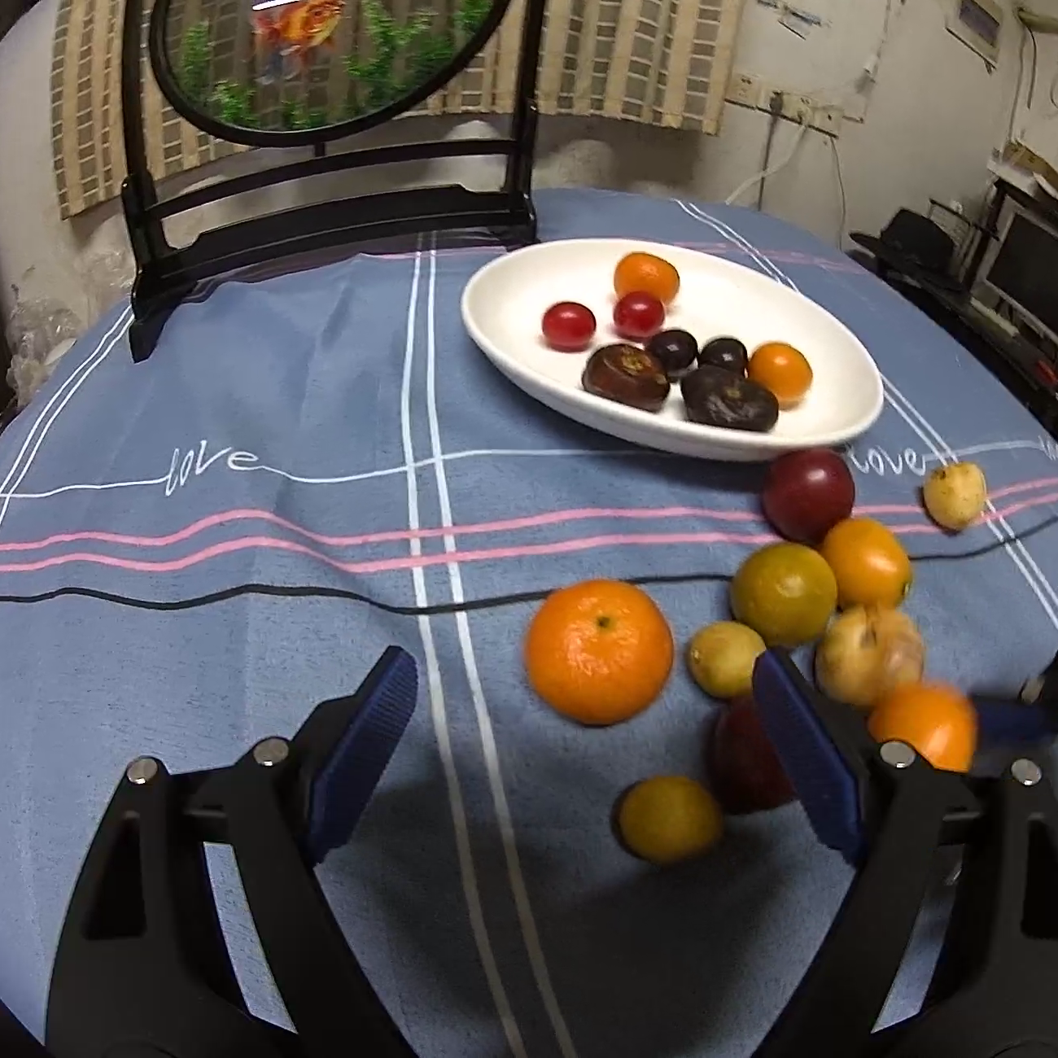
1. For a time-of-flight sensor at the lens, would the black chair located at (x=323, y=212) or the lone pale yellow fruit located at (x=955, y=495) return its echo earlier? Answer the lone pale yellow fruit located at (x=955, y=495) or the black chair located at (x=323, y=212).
the lone pale yellow fruit
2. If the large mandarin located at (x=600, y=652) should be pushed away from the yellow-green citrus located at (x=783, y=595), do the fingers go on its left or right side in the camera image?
right
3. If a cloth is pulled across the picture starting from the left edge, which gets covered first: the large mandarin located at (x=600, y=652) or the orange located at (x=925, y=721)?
the large mandarin
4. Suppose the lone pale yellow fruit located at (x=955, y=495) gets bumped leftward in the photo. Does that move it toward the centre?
yes
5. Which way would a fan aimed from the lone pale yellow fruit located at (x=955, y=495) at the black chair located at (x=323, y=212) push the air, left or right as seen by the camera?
left
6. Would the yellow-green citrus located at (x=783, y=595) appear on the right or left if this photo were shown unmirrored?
right
